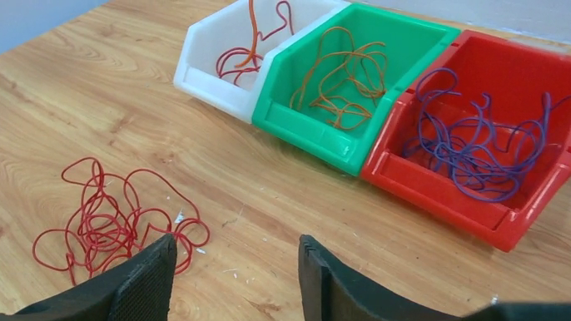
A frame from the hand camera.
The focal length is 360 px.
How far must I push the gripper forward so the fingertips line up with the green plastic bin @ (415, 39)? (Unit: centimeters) 27.6 centimeters
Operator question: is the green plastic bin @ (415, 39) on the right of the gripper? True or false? true
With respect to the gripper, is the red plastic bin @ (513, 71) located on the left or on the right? right
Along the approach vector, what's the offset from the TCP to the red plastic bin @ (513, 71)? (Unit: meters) 0.216 meters
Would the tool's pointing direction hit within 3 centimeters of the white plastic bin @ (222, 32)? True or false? false
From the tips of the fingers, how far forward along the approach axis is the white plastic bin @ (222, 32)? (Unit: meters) 0.337 meters
